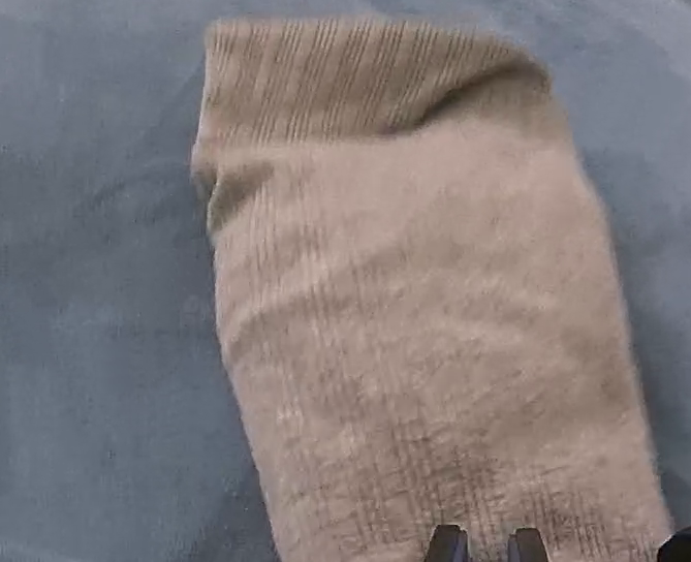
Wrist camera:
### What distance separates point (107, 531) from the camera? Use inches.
It's about 7.6 inches away.

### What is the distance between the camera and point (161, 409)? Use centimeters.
I'd estimate 22.6 centimeters.

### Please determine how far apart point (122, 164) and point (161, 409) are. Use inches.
~4.4 inches

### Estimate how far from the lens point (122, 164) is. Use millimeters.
It's about 294 millimeters away.

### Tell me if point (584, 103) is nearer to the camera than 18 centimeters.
No.

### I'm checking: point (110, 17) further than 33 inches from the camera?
No.

